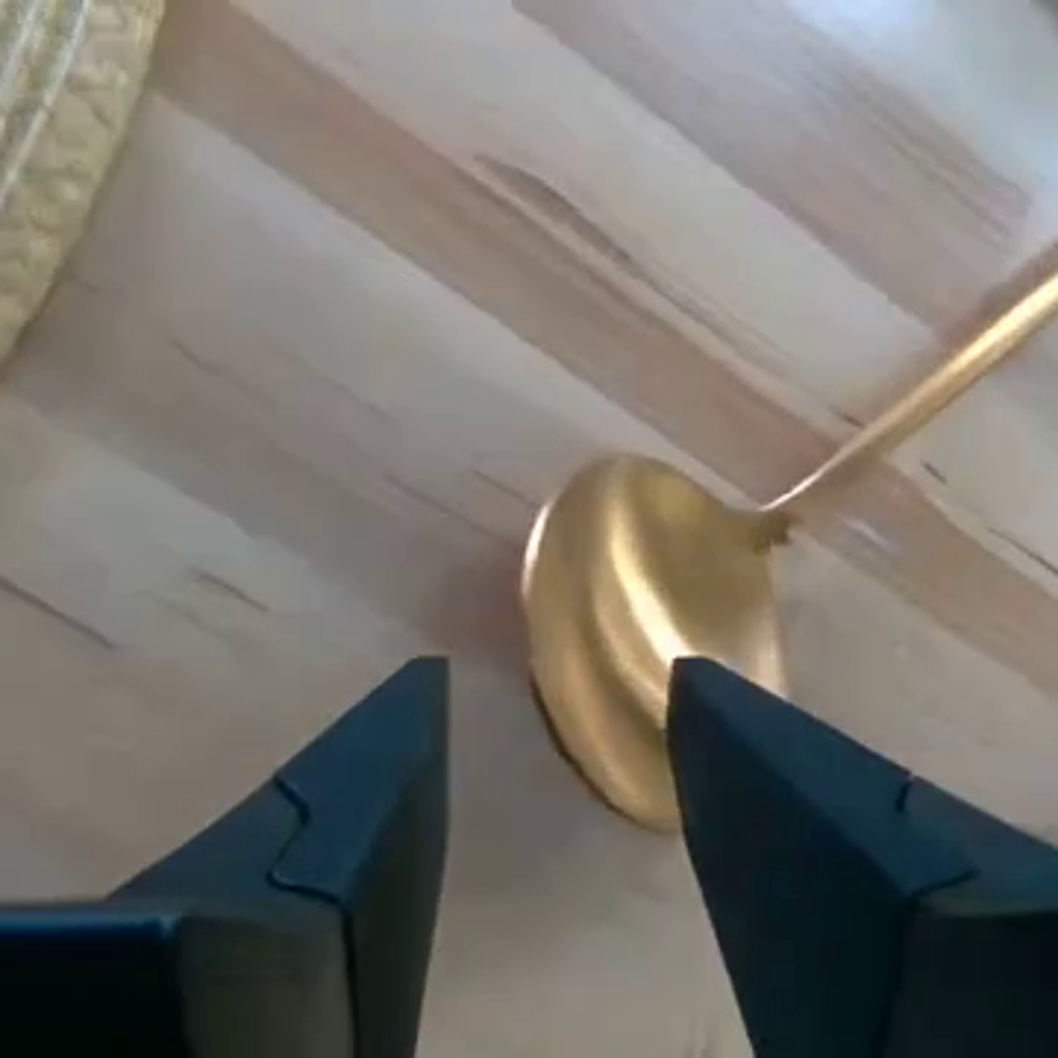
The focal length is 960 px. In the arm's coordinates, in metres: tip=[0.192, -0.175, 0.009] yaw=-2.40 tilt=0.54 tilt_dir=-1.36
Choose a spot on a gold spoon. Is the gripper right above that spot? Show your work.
Gold spoon: pixel (645, 559)
Going straight down, the gripper lands at: (488, 680)
Error right in the picture ≈ 0.023 m
Error up in the picture ≈ 0.017 m
Picture right, in the arm's axes = (cos(yaw), sin(yaw)) = (cos(-2.40), sin(-2.40)) = (-0.737, -0.675)
Picture up, in the arm's axes = (-sin(yaw), cos(yaw)) = (0.675, -0.737)
Move = error right · picture right + error up · picture up = 0.023 · (-0.737, -0.675) + 0.017 · (0.675, -0.737) = (-0.005, -0.028) m
New position = tip + move = (0.192, -0.175) + (-0.005, -0.028) = (0.187, -0.203) m
Length of the move = √((-0.005)² + (-0.028)²) = 0.028 m
Lined up (within 0.02 m)? 0.028 ≥ 0.02, so no
